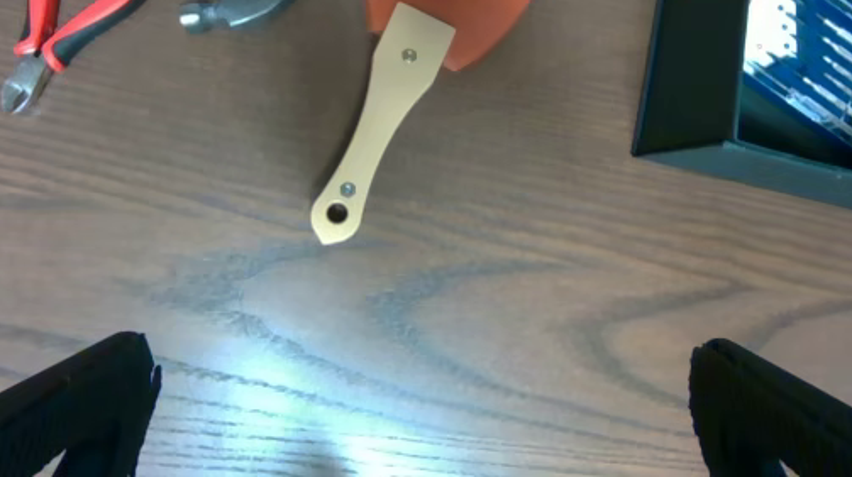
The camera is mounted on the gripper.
(1) To grab the case, do I steer left or right?
Solution: right
(2) tcp to the case along the approach axis, how far
(in millimetres) Leave out the unit.
Solution: 254
